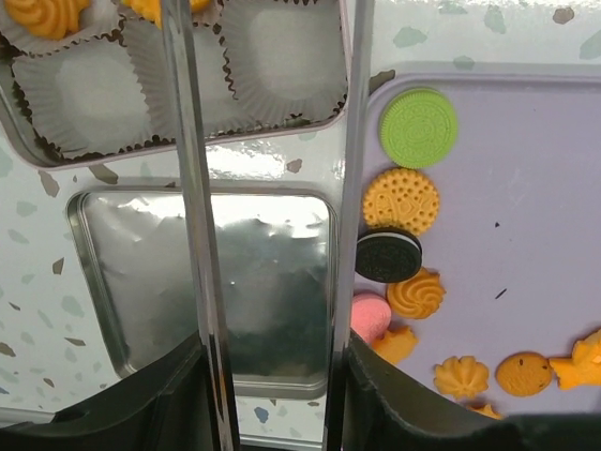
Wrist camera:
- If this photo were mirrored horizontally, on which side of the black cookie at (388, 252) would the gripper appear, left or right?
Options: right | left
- right
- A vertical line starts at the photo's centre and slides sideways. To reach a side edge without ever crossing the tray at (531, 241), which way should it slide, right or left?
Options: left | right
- left
